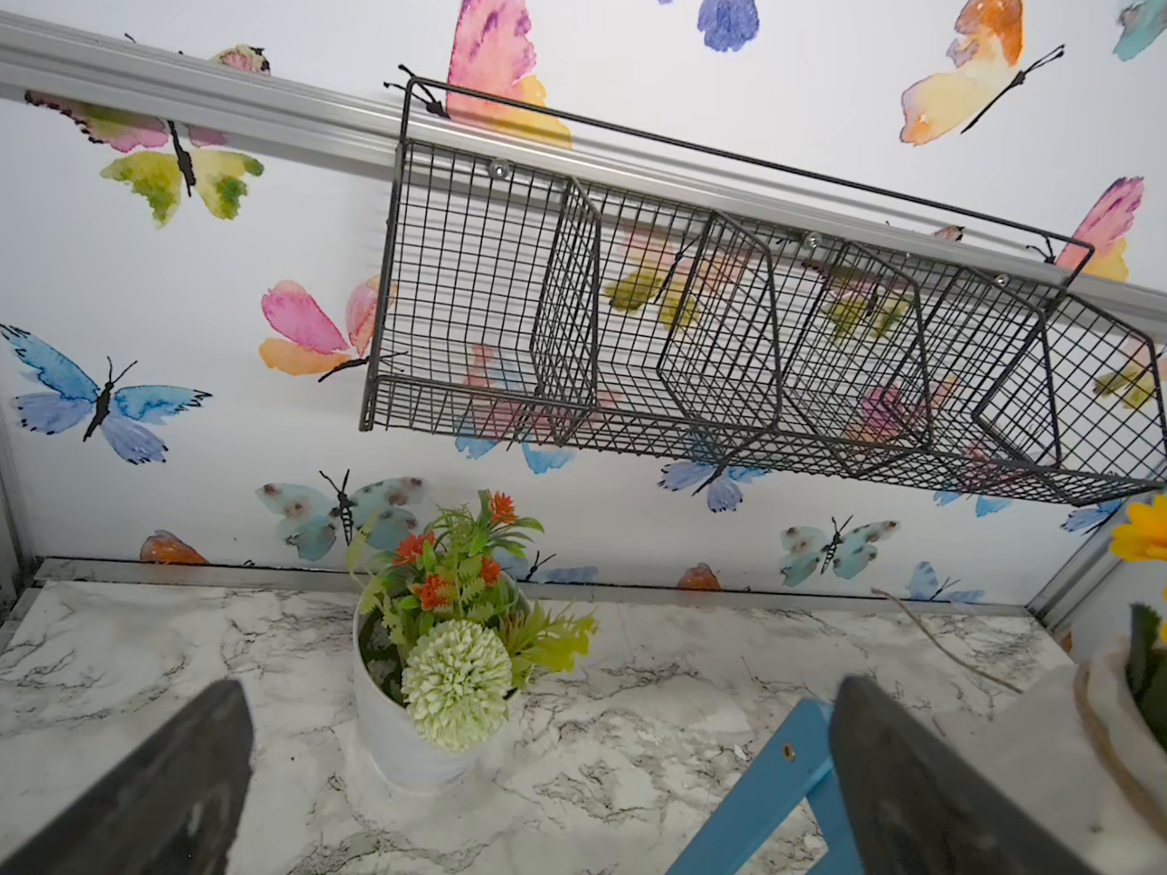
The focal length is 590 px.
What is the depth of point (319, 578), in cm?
56.3
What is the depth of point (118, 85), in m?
0.334
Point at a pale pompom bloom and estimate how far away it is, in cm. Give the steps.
Location: (455, 683)
Edge pixels: (403, 680), (507, 691)
Apparent size = sqrt((507 - 403)^2 + (691 - 680)^2) = 105 px
Real size ≈ 6.0 cm
Distance = focal length * real size / apparent size = 590 * 6.0 / 105 = 33.7 cm
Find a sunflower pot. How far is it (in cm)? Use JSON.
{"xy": [1072, 753], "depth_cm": 17.8}
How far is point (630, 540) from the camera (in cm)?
63.3
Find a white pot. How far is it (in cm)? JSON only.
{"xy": [420, 767], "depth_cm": 39.6}
